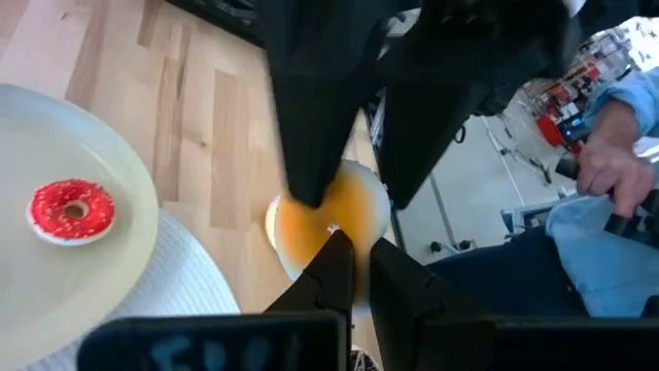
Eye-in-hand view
Q: Not the pixel distance, the real one: how far is the pale yellow-green plate at (63, 124) from the surface at (24, 149)? In mm, please.
A: 34
Q: Please report the distance between the lens and the little red donut at (73, 210). In mm, please.
A: 237
Q: How far is the pale yellow-green plate at (63, 124) from me, looking through this camera? In mm, please.
A: 267
Q: The surface at (237, 112) vs the surface at (58, 341), which is nearer the lens?
A: surface at (58, 341)
Q: What's the depth to the surface at (196, 113)? In mm, please.
A: 375
Q: Estimate the camera's range to the surface at (83, 29). In mm, please.
A: 338
Q: What depth would a depth sensor at the camera report for the surface at (24, 149)? In mm, please.
A: 245
Q: If you measured straight from the surface at (83, 29) to the little red donut at (73, 210) with a ruler, what would you get? In mm, please.
A: 216
